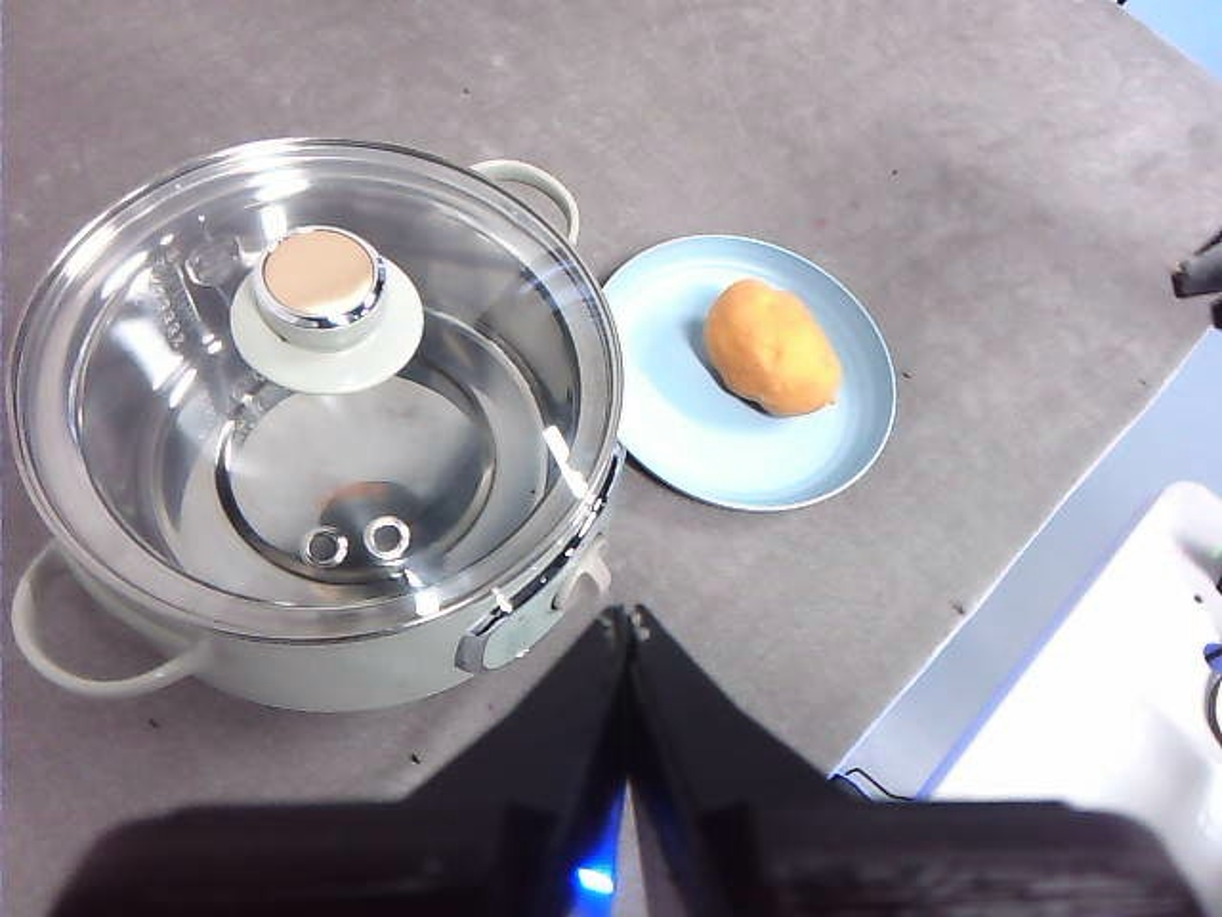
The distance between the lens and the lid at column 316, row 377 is 0.325 m.
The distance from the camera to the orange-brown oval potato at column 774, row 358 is 0.516 m.
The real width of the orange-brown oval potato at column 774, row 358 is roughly 0.067 m.
